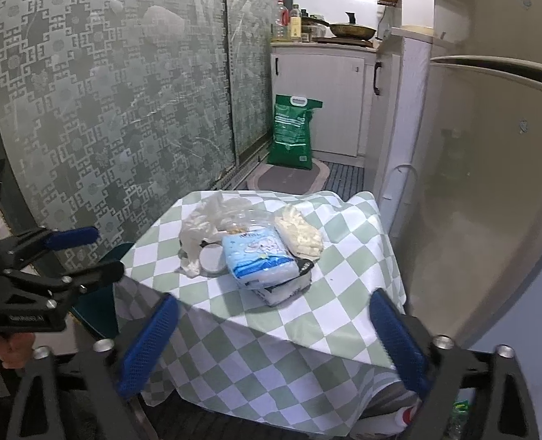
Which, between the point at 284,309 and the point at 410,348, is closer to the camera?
the point at 410,348

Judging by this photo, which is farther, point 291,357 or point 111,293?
point 111,293

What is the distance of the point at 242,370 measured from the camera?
0.210m

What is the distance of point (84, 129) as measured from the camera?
417 mm

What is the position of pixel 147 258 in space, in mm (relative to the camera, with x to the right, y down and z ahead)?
(-146, 45, 266)

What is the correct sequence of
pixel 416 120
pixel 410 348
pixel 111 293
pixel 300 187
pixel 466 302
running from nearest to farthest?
pixel 410 348, pixel 466 302, pixel 416 120, pixel 111 293, pixel 300 187

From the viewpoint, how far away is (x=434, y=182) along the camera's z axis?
318 millimetres

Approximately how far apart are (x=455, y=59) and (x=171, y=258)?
43.5cm

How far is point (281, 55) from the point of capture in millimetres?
1192

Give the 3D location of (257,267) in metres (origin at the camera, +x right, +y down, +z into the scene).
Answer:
(-0.011, 0.038, 0.201)

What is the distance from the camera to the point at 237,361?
0.210 meters

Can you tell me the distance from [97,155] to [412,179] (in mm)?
714

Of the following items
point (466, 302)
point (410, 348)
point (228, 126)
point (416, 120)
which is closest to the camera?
point (410, 348)

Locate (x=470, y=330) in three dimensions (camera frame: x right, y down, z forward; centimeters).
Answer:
(17.4, 9.7, 15.1)

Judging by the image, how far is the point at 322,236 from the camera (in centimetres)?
29.5

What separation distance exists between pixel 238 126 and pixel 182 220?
3.212 feet

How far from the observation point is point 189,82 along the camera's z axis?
0.717 meters

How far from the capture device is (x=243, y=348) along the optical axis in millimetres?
202

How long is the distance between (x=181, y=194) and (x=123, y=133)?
1.117ft

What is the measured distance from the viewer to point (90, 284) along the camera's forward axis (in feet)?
0.436

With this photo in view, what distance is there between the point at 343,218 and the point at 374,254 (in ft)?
0.225

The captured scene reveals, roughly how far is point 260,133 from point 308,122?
311 mm

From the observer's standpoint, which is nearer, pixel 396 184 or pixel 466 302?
pixel 466 302
